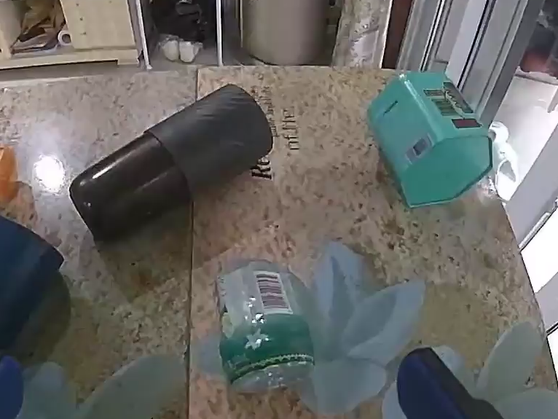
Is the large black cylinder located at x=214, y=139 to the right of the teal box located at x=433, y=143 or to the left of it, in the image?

left

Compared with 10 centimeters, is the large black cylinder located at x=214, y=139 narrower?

yes

